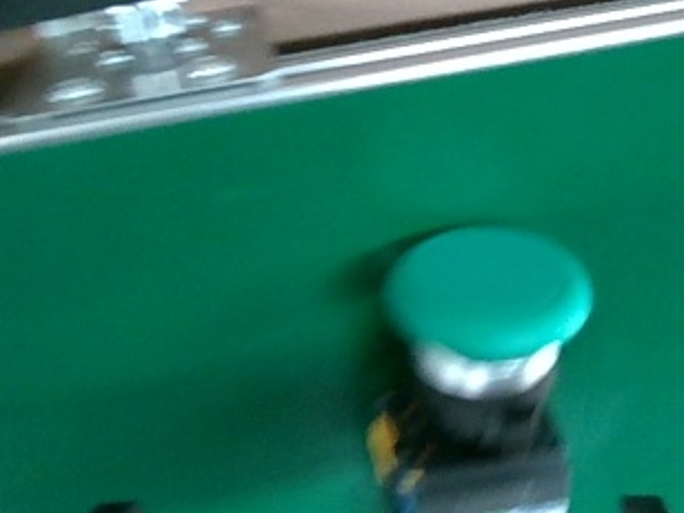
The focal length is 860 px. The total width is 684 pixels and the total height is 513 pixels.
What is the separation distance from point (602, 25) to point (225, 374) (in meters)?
0.11

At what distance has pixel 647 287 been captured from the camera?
0.19m

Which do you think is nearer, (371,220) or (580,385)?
(371,220)

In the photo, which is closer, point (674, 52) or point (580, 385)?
point (674, 52)

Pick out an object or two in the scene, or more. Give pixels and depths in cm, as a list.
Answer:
- green-capped button (485, 391): 17.0 cm

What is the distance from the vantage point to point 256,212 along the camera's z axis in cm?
17.0

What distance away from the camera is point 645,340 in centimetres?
20.1

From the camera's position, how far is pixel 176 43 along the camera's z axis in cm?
18.2

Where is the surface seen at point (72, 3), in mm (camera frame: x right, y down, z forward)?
(-53, -50, 173)

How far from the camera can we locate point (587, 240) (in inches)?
7.32

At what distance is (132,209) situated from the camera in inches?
6.53

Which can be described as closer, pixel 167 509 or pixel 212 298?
pixel 212 298

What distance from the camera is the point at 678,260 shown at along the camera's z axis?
0.19 m

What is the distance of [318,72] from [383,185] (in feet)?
0.08

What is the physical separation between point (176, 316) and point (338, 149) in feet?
0.15

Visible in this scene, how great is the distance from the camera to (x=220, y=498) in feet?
0.66

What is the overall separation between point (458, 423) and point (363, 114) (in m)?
0.07

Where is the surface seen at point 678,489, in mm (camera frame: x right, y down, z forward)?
(89, 62, 222)
